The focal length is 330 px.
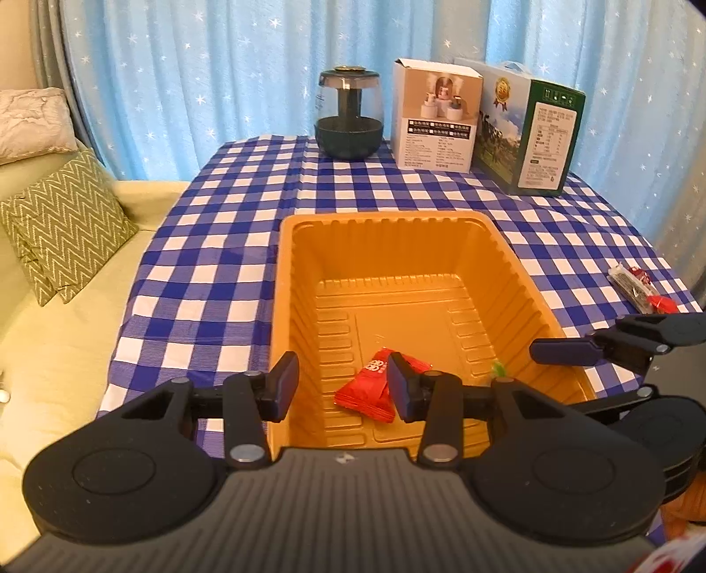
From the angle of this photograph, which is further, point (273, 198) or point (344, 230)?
point (273, 198)

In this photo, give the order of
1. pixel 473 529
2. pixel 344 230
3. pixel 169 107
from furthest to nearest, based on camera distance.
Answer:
1. pixel 169 107
2. pixel 344 230
3. pixel 473 529

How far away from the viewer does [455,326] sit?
300 millimetres

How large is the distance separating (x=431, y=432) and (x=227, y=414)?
0.163ft

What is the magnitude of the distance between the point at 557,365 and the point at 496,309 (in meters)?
0.091

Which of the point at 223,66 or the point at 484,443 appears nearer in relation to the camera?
the point at 484,443

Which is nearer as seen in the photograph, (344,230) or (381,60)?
(344,230)

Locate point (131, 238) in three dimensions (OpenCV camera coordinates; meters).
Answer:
(-0.724, -0.138, 0.950)

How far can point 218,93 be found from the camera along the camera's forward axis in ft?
2.606

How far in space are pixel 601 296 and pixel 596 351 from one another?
24.5 centimetres

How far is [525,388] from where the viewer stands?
3.27 inches

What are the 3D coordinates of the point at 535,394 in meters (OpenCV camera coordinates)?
(0.054, 0.033, 0.078)

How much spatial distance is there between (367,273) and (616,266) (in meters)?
0.352

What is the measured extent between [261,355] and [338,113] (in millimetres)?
451

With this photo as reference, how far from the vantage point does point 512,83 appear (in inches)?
15.78

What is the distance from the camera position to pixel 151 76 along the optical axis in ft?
2.563

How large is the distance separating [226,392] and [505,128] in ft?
1.800

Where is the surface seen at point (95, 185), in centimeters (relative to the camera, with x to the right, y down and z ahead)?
(-81.7, -30.7, 82.4)

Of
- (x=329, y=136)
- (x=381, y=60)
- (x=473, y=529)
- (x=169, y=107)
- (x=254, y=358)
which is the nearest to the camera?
(x=473, y=529)

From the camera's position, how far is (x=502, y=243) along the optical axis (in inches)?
11.52

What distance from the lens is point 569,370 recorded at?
18.9 centimetres

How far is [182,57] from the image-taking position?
70.2cm

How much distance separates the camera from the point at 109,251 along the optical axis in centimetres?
86.4
